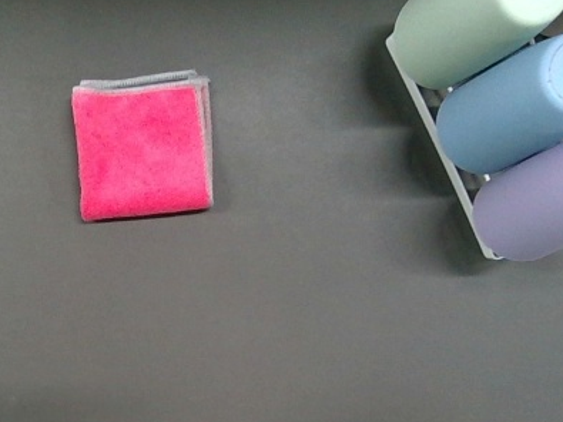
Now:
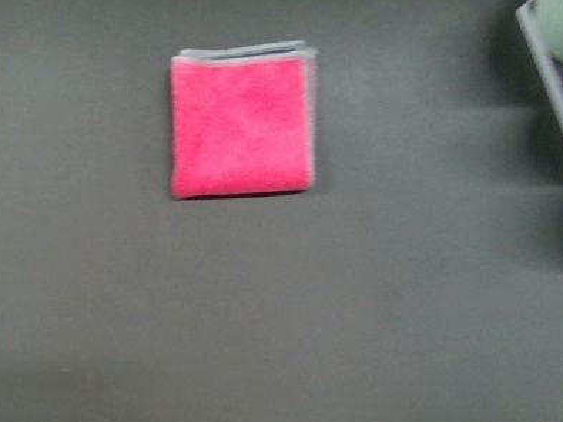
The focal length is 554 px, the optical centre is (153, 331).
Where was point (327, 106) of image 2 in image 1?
[222, 129]
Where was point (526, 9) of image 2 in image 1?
[393, 38]
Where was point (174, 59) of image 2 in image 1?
[74, 89]
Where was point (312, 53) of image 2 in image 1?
[204, 81]
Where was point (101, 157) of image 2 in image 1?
[10, 184]
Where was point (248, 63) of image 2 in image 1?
[145, 91]
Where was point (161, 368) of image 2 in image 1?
[82, 388]
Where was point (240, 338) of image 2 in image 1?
[156, 354]
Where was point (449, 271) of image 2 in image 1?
[346, 279]
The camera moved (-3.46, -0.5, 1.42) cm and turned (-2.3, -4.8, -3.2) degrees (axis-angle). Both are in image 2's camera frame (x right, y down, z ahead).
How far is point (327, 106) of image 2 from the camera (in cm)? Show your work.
Same point in image 1: (222, 129)
Lens distortion: small
Without the rotation = (222, 129) rotated by (2.3, 4.8, 3.2) degrees = (283, 106)
Parallax in x = 283 - 327 = -44 px
Pixels from centre = 283 - 153 = 130 px
Depth = (focal length × move right - pixels from centre × move ahead) / parallax = (554 × (-3.46) - 130 × 1.42) / (-44) = (-1916.84 - 184.6) / (-44) = -2101.44 / (-44) = 47.8 cm
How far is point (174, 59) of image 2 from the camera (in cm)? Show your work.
Same point in image 1: (74, 89)
Lens distortion: small
Without the rotation = (74, 89) rotated by (2.3, 4.8, 3.2) degrees = (134, 61)
Parallax in x = 134 - 174 = -40 px
Pixels from centre = 134 - 153 = -19 px
Depth = (focal length × move right - pixels from centre × move ahead) / parallax = (554 × (-3.46) - (-19) × 1.42) / (-40) = (-1916.84 - (-26.98)) / (-40) = -1889.86 / (-40) = 47.2 cm
